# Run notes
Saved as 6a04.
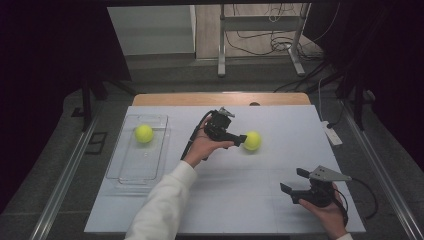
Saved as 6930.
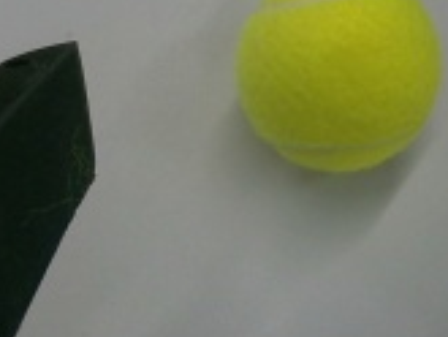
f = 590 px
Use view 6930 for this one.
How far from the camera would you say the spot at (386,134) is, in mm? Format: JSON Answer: {"estimate_mm": 171}
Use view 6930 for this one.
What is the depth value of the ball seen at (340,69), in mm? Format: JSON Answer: {"estimate_mm": 160}
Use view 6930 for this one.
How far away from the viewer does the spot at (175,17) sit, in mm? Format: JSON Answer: {"estimate_mm": 233}
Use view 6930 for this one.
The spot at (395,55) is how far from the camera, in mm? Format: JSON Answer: {"estimate_mm": 162}
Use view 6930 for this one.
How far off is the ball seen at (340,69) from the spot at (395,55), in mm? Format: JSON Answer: {"estimate_mm": 17}
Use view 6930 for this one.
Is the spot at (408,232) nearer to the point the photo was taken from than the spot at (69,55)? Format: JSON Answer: {"estimate": false}
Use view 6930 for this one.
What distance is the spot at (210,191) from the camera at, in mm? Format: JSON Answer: {"estimate_mm": 205}
